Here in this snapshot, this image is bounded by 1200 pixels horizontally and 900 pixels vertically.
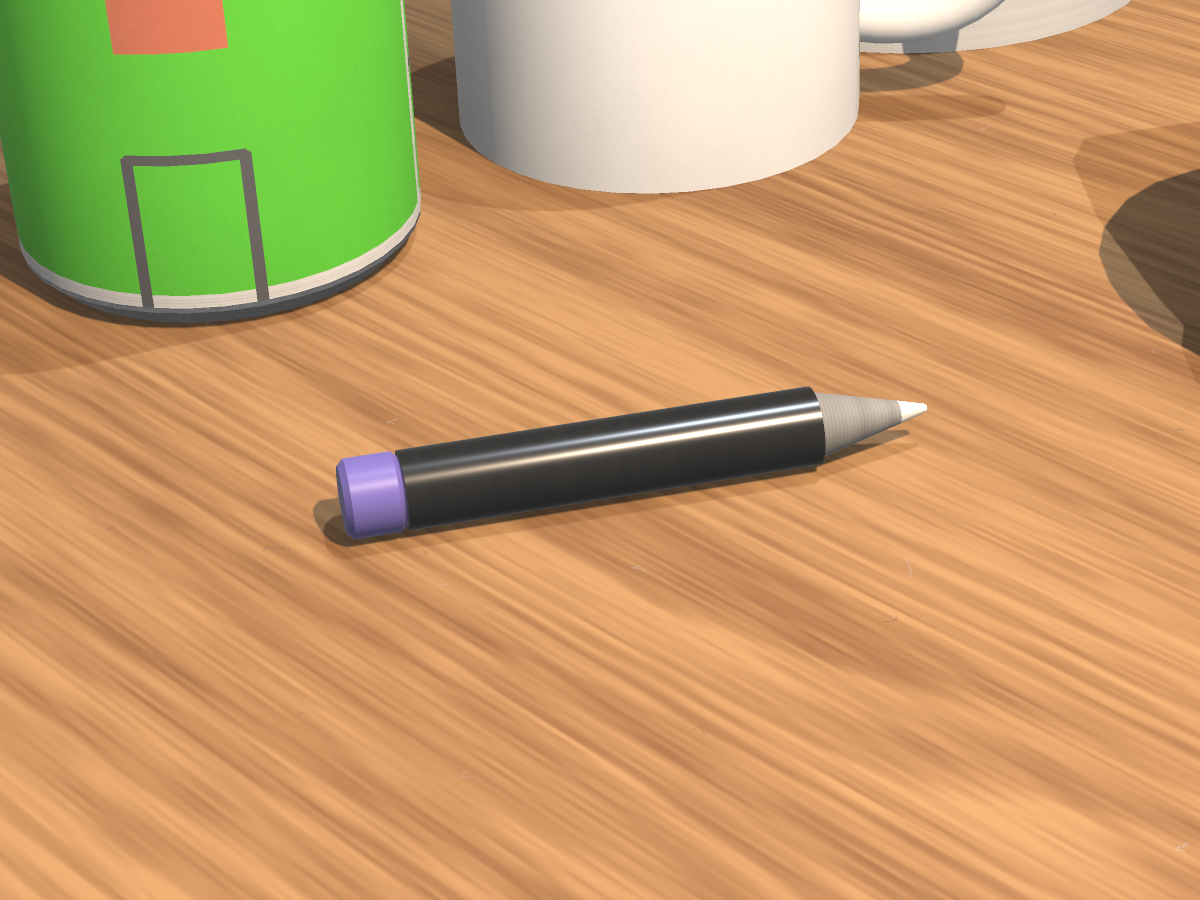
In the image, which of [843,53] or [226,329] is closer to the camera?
[226,329]

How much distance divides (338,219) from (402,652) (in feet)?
0.36

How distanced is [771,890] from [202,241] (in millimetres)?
173

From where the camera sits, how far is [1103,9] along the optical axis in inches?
21.11

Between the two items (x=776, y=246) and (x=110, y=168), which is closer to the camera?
(x=110, y=168)

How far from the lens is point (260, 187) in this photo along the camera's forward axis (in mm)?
419

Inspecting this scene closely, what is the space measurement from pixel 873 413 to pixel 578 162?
11.1 centimetres

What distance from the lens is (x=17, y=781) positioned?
32.7cm

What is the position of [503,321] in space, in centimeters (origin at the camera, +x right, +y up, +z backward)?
(-1.7, 2.2, -43.0)

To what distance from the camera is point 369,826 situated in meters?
0.32

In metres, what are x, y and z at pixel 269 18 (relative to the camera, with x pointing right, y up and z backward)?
(-0.054, 0.071, -0.406)

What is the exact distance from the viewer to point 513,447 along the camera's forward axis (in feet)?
1.22

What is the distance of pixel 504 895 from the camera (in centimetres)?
30.4

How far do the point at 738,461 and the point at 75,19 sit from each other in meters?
0.13

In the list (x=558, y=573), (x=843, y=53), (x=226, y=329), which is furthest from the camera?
(x=843, y=53)

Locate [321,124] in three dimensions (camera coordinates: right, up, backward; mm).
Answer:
(-47, 55, -420)

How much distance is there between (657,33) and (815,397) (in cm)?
10.4

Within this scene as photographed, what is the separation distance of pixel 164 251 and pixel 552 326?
0.07 meters

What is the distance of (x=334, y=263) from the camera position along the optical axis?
434 mm

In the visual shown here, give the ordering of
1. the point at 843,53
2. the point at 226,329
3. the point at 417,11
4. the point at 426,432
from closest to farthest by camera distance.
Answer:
the point at 426,432, the point at 226,329, the point at 843,53, the point at 417,11

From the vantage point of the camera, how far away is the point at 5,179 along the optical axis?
48.9cm

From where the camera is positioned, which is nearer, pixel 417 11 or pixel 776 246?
pixel 776 246

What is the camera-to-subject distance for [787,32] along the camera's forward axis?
18.23 inches
